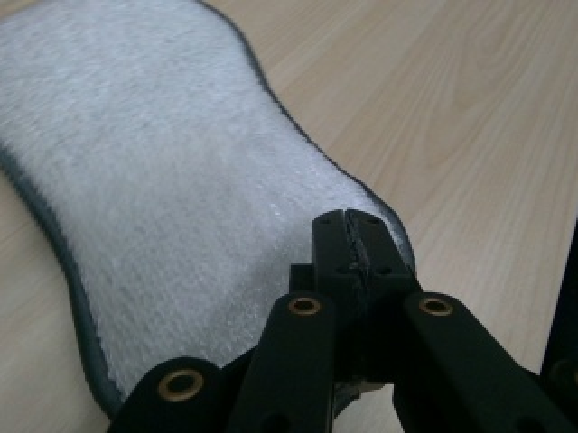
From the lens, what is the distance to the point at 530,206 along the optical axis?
0.548 feet

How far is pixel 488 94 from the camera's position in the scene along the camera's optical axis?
0.636 feet

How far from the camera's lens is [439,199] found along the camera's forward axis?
0.16m

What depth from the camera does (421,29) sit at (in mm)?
206

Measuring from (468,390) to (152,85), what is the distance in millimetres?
140

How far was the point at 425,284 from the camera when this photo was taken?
14.0cm

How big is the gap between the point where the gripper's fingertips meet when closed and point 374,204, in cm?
2.5

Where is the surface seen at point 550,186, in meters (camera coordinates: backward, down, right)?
(-0.175, -0.014, 0.122)

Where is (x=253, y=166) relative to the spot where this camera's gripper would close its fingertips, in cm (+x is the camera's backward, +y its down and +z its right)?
(-2.5, -2.5, -2.8)

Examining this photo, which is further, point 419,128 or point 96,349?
point 419,128

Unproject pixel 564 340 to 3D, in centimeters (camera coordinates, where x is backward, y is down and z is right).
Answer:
(-24.3, 8.0, 17.9)

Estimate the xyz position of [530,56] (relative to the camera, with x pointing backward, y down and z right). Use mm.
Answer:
(-216, -92, 139)

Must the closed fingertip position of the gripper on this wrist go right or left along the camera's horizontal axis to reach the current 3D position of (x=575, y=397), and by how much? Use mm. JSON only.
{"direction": "right", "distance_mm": 22}

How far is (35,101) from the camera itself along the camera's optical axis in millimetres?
135

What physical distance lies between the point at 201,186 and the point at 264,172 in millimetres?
22

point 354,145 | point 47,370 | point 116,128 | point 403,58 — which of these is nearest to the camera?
point 47,370

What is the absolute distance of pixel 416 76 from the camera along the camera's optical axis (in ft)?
0.62

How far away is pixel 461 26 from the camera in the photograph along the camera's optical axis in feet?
0.71

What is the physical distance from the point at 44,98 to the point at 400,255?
0.13 m

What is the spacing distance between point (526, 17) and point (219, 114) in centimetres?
21.3

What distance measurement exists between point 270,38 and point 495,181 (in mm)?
121

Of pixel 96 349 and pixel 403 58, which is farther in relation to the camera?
pixel 403 58

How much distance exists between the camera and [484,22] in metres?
0.22

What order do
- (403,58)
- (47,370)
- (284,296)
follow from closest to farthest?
(284,296) → (47,370) → (403,58)

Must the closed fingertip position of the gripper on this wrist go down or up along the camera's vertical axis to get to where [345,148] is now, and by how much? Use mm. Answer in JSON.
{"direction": "up", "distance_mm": 35}

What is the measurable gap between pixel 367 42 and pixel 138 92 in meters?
0.11

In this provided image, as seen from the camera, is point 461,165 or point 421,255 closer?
point 421,255
